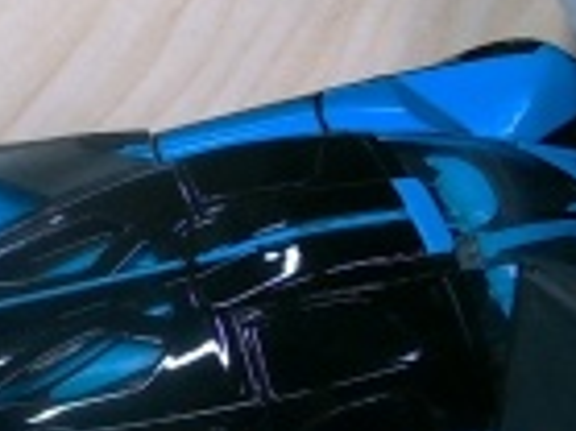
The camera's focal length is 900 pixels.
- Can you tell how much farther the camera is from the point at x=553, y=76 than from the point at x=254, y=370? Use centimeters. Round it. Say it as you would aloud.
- Five centimetres
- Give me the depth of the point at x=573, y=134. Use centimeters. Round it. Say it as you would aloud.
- Fourteen centimetres
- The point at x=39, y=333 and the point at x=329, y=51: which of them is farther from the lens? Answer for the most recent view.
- The point at x=329, y=51
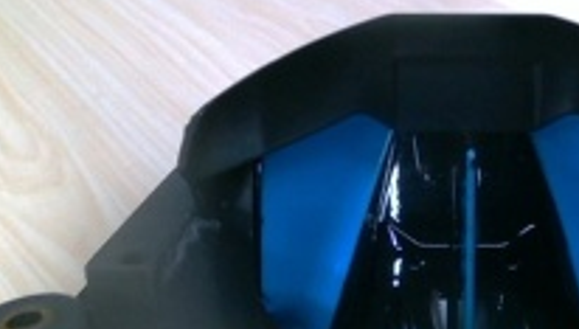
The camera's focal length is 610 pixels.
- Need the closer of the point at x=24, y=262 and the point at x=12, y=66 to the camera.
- The point at x=24, y=262
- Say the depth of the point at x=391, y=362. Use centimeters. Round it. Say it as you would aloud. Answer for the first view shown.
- Nine centimetres
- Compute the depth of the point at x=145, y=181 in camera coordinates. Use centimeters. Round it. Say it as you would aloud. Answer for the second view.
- Thirty-four centimetres
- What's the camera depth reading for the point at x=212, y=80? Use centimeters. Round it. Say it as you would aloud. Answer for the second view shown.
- Thirty-eight centimetres
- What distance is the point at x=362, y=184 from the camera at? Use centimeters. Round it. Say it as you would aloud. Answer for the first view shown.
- Eleven centimetres
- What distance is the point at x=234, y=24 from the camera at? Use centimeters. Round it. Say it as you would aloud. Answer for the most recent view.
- Forty-one centimetres
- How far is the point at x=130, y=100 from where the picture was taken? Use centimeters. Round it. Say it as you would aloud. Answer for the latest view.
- Thirty-nine centimetres
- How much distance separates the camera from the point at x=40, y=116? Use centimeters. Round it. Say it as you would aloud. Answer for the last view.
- Forty centimetres
